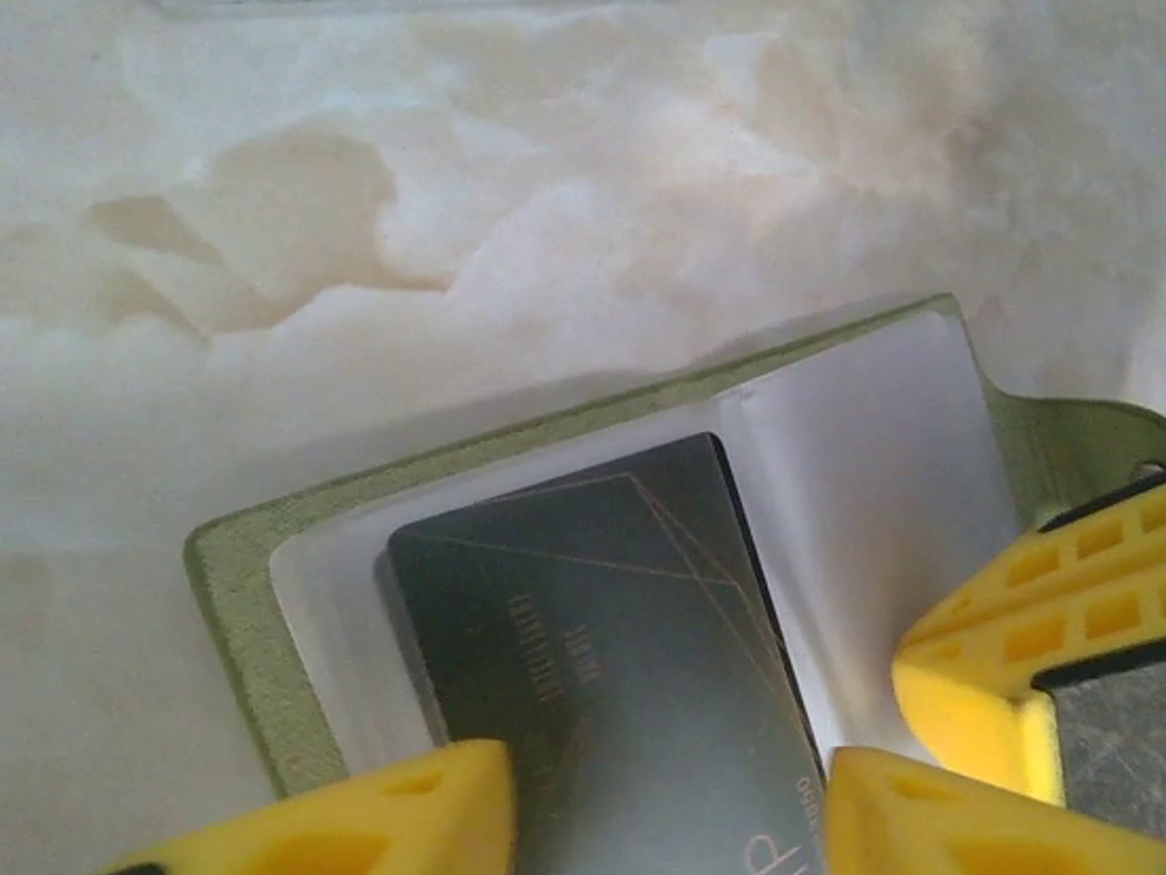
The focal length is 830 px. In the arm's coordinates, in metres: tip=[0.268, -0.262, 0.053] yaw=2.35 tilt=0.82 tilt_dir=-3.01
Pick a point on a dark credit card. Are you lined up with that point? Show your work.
Dark credit card: pixel (614, 646)
Going straight down, the gripper lands at: (531, 744)
Gap right in the picture ≈ 0.014 m
Gap up in the picture ≈ 0.014 m
Picture right, in the arm's axes = (cos(yaw), sin(yaw)) = (cos(2.35), sin(2.35)) = (-0.703, 0.711)
Picture up, in the arm's axes = (-sin(yaw), cos(yaw)) = (-0.711, -0.703)
Move = gap right × picture right + gap up × picture up = 0.014 × (-0.703, 0.711) + 0.014 × (-0.711, -0.703) = (-0.020, 0.000) m
New position = tip + move = (0.268, -0.262) + (-0.020, 0.000) = (0.248, -0.262) m
Distance to move = √((-0.020)² + 0.000²) = 0.02000 m
Lined up (within 0.02 m)? 0.02000 ≥ 0.02, so no
